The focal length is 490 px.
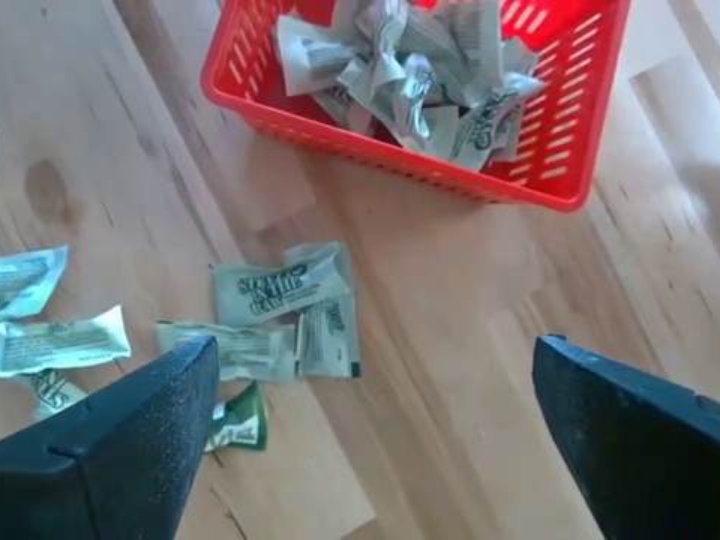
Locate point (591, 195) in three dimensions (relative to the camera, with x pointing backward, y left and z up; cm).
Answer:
(-25.6, -11.9, 3.8)

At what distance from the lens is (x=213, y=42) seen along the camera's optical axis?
173 millimetres

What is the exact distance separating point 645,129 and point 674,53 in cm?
4.7

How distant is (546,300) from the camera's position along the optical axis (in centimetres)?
24.8

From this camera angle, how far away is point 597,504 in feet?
0.286

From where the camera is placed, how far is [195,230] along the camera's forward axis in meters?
0.223

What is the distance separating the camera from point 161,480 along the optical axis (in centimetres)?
7.7

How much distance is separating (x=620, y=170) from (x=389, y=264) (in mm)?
133

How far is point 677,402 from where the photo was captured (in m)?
0.075

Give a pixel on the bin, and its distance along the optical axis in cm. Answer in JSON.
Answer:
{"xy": [554, 143], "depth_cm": 21.6}

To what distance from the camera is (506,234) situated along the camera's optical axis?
0.811ft

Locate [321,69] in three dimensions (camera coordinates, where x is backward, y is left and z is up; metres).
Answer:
(-0.215, 0.017, 0.088)

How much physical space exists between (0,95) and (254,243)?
0.134 metres

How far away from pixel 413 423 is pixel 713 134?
0.733ft

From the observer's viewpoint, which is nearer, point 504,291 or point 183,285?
point 183,285

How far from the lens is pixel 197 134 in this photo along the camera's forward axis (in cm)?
22.7

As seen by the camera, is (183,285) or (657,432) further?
(183,285)

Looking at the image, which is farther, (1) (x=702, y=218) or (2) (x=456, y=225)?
(1) (x=702, y=218)
